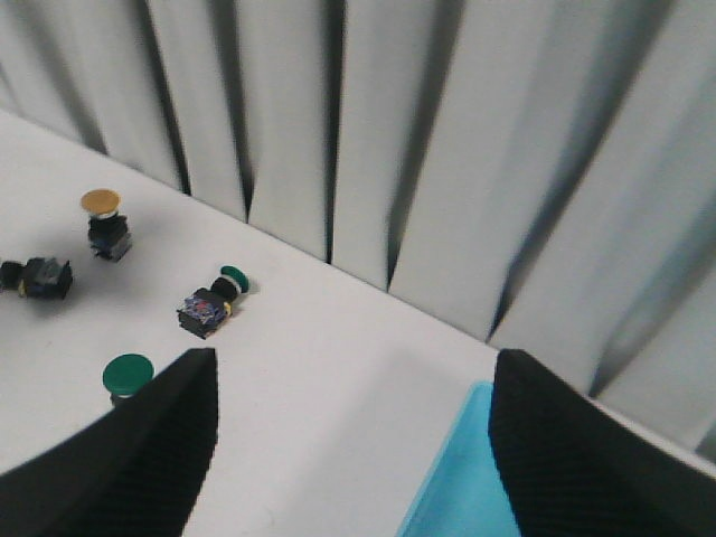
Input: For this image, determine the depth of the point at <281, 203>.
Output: Somewhere near 0.641 meters.
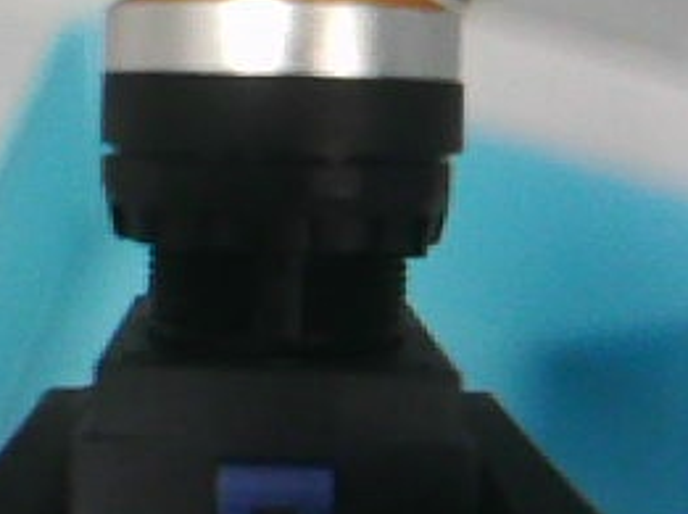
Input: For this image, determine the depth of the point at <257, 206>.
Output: Somewhere near 0.103 meters.
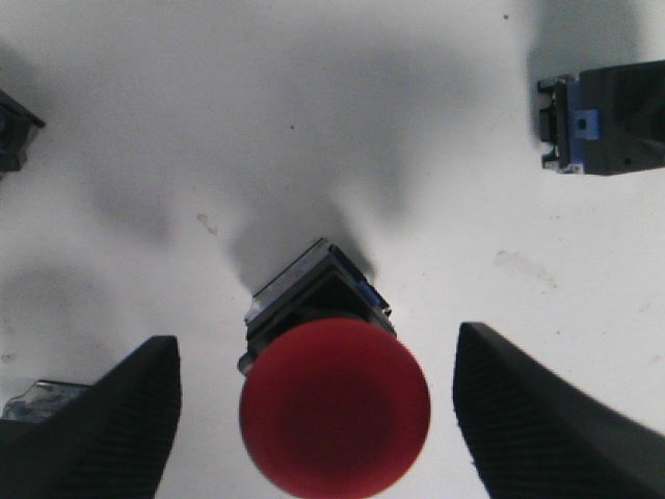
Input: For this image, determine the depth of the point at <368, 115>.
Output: Somewhere near 0.173 meters.
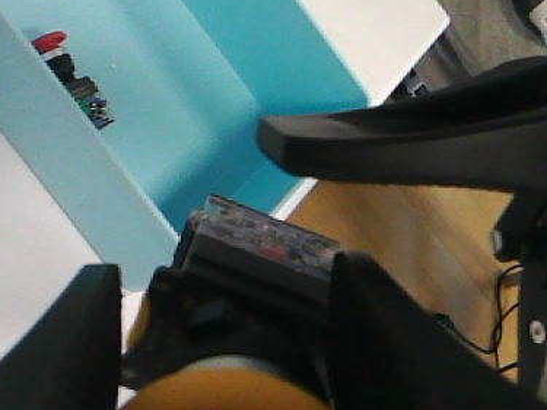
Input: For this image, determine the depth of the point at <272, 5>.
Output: Somewhere near 0.584 meters.
